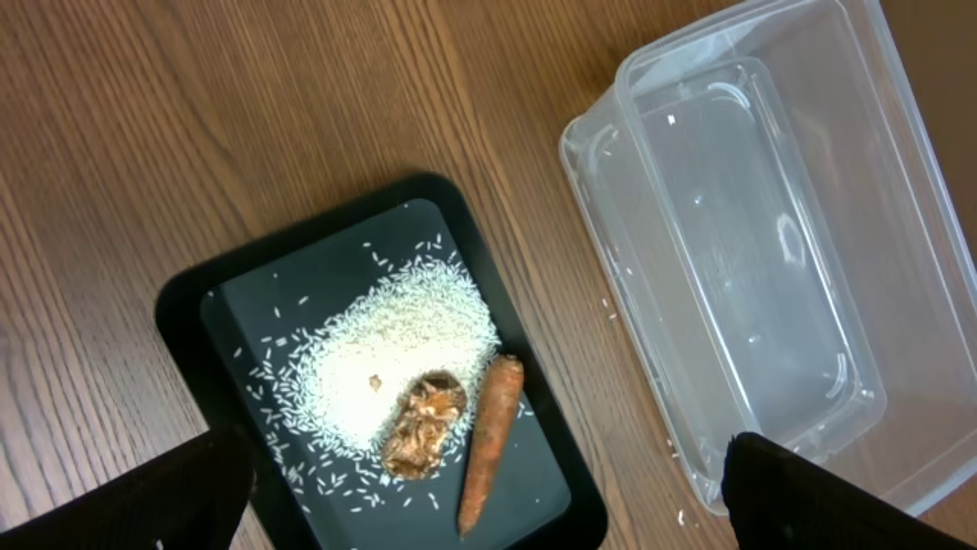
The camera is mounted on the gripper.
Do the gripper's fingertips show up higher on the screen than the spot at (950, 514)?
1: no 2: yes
2: yes
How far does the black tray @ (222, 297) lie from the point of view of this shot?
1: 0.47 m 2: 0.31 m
2: 0.31 m
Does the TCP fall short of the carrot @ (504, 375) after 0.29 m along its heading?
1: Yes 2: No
2: No
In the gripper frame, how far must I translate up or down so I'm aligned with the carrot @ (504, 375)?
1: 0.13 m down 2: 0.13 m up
1: 0.13 m down
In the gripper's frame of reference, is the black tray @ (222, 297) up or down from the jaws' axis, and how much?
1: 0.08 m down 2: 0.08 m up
1: 0.08 m down
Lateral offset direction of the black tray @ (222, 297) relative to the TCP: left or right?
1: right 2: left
2: left
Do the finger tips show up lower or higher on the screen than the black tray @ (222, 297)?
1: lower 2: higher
1: lower
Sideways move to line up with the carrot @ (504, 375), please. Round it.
0.01 m right.
